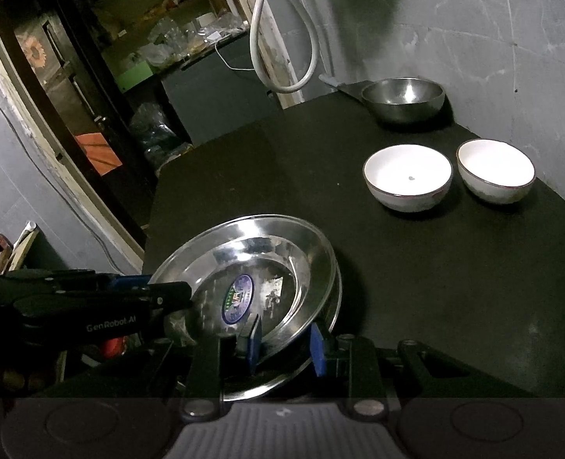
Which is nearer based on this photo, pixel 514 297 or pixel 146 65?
pixel 514 297

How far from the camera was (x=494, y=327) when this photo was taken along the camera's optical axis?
160 millimetres

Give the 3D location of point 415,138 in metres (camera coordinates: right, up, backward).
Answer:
(0.182, 0.128, -0.358)

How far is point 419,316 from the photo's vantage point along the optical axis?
19.1 centimetres

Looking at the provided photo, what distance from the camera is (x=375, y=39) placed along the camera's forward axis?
44.7 cm

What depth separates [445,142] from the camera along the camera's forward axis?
0.333m

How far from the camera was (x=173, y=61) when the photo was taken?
157.7cm

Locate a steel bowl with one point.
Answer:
(404,98)

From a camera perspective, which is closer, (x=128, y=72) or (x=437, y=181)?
(x=437, y=181)

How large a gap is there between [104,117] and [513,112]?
5.610ft

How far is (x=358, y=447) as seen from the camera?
39 mm

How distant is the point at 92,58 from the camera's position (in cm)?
125.7

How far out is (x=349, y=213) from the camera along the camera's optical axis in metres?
0.293

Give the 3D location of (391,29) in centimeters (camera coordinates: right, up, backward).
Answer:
(18.2, 34.7, -38.3)

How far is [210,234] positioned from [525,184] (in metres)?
0.286

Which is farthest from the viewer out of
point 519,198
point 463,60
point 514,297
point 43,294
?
point 463,60

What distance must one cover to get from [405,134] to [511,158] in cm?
16.8

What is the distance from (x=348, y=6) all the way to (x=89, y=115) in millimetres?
1468
